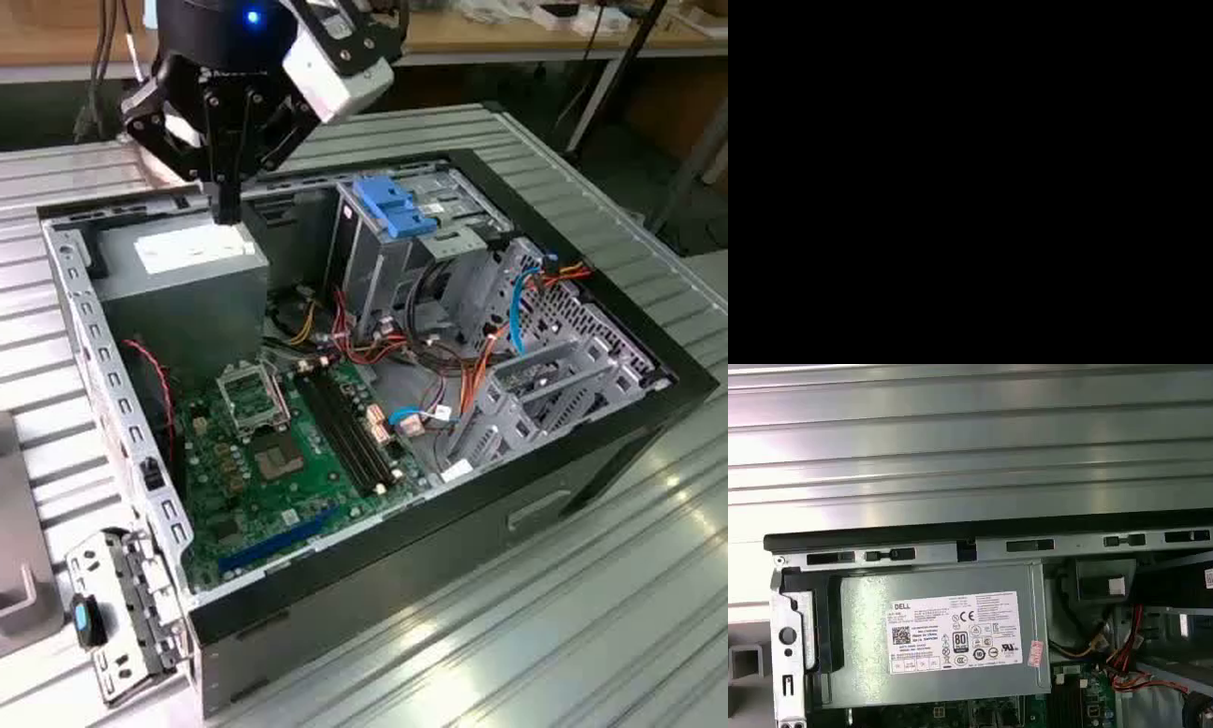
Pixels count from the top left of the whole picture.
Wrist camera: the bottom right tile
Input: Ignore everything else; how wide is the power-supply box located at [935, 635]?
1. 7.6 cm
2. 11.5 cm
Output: 1
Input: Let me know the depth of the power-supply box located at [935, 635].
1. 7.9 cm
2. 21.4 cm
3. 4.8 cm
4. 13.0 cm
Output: 2
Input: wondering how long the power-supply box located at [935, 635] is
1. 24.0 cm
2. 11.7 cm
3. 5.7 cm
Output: 2
